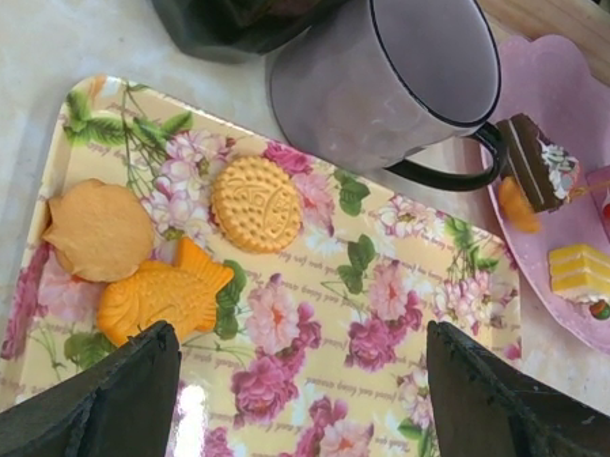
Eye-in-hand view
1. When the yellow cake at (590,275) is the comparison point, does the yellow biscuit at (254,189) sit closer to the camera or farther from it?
closer
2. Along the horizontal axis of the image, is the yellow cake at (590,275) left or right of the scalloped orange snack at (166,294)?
right
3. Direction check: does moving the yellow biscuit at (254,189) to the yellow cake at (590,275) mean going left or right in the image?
right
